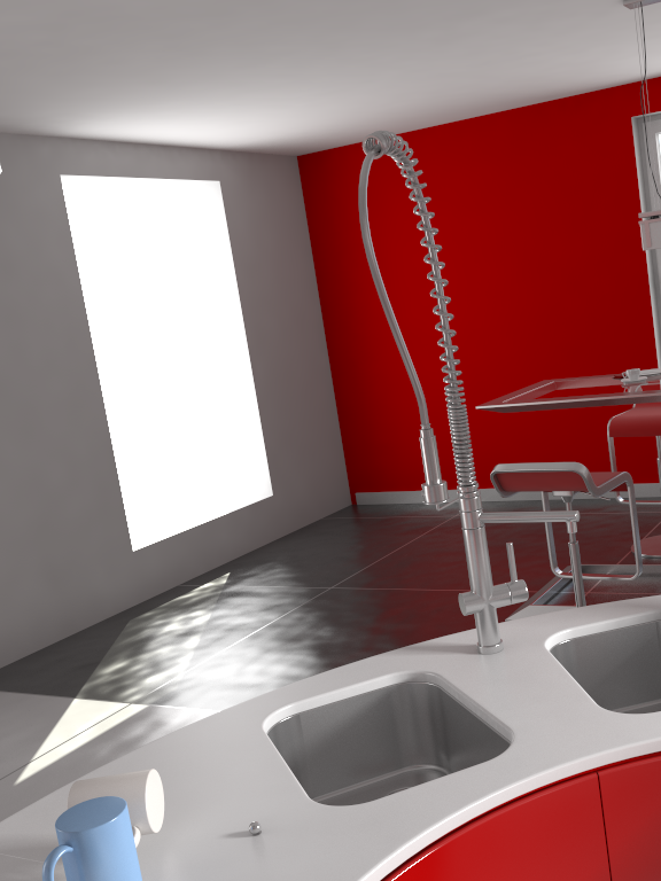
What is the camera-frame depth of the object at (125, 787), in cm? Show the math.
Opposite edges: (67, 804), (164, 804)
Real span across the line of sight ≈ 12.4 cm
Span in the image = 164 − 67 = 97 px
Focal length ≈ 1020 px
Depth = focal length × real span ÷ span in the image = 1020 × 12.4 ÷ 97 = 130.4 cm
